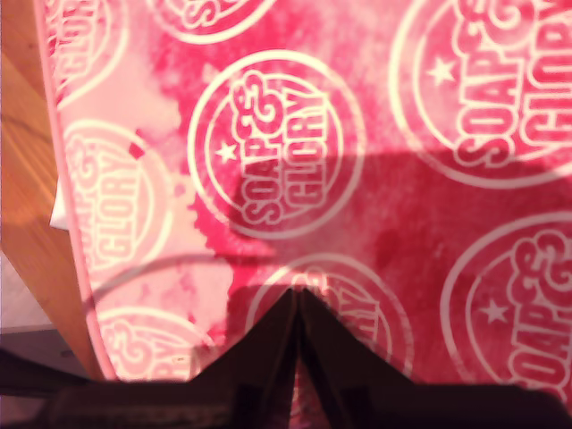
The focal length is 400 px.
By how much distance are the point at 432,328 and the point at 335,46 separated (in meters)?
0.081

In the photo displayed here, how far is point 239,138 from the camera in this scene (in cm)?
12.5

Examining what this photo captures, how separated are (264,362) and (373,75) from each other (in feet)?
0.255

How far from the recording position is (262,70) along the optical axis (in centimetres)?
12.0

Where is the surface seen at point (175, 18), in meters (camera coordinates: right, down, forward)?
(-0.036, -0.061, 0.125)

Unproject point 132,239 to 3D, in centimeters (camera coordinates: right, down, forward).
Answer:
(-5.4, 0.8, 13.9)

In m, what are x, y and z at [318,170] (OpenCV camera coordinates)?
(0.008, -0.014, 0.118)

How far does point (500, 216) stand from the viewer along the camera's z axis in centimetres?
10.3

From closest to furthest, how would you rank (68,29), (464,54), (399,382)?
(399,382) → (464,54) → (68,29)

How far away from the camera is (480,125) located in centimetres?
10.3

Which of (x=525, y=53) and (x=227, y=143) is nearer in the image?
(x=525, y=53)

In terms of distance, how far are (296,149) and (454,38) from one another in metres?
0.050

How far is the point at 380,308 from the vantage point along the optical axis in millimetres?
115

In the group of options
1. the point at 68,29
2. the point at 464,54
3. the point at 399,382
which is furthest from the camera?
the point at 68,29

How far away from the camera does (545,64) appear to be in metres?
0.097

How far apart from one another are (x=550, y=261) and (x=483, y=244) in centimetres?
1.6

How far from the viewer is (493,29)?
98 mm

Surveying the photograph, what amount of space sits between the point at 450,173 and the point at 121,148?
0.104 metres

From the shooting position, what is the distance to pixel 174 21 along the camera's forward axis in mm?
125

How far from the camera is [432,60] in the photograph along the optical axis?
104 mm

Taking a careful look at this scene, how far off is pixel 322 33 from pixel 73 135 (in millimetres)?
92
